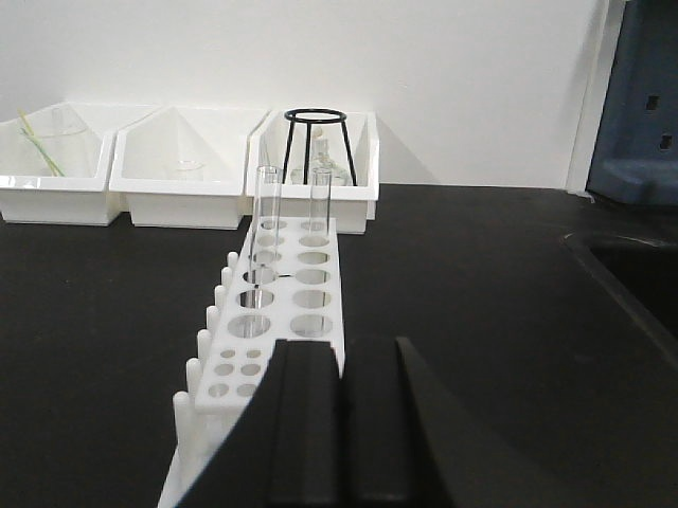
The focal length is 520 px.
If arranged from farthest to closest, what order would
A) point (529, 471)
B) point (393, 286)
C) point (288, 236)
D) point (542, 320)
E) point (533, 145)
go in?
point (533, 145) > point (393, 286) > point (542, 320) > point (288, 236) > point (529, 471)

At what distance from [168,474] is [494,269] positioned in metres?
0.398

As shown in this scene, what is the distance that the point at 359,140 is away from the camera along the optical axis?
795mm

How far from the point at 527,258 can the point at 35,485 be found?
0.501 metres

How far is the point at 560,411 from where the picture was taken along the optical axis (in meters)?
0.370

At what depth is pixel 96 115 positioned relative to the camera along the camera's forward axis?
79.4 centimetres

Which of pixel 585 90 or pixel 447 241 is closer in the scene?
pixel 447 241

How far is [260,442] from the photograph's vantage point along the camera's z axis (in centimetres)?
7.8

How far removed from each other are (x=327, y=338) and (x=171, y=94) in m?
0.634

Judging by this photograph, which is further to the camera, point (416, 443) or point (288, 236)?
point (288, 236)

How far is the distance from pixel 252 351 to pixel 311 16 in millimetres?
607

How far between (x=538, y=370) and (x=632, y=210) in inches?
17.26

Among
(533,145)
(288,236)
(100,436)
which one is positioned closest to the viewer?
(100,436)

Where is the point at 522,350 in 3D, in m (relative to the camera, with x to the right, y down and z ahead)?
(0.152, 0.096, 0.434)

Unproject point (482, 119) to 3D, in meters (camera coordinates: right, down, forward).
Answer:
(0.219, -0.177, 0.797)

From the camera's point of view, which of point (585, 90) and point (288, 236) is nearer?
point (288, 236)

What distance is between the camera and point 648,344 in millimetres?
448

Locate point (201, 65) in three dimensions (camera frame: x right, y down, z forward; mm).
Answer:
(-201, -251, 774)

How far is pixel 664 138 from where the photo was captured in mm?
776

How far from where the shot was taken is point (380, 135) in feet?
2.656

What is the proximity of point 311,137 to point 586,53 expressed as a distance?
42.4cm

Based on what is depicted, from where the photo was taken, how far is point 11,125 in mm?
652

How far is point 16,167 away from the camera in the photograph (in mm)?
652
